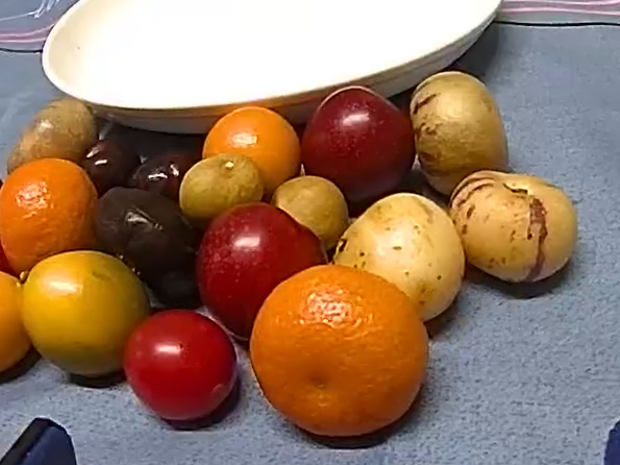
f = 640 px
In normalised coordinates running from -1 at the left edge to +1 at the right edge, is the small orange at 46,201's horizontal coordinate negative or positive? Negative
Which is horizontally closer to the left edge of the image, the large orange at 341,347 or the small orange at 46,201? The small orange
